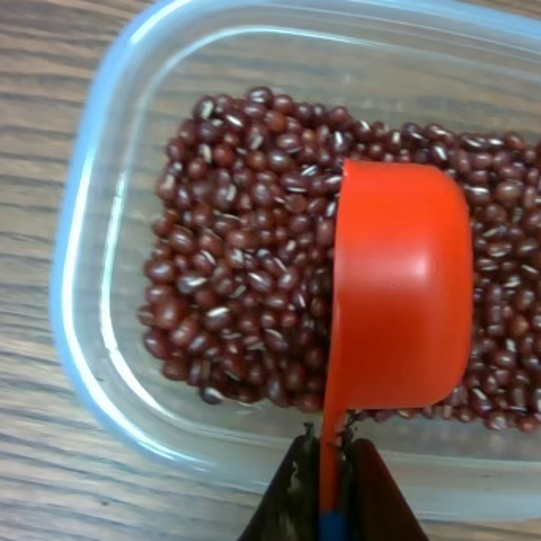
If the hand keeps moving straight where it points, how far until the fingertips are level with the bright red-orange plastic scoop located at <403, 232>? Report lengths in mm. 23 millimetres
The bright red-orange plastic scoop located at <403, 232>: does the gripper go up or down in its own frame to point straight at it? up
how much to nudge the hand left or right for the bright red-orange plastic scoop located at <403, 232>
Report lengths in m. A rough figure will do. 0.01 metres right
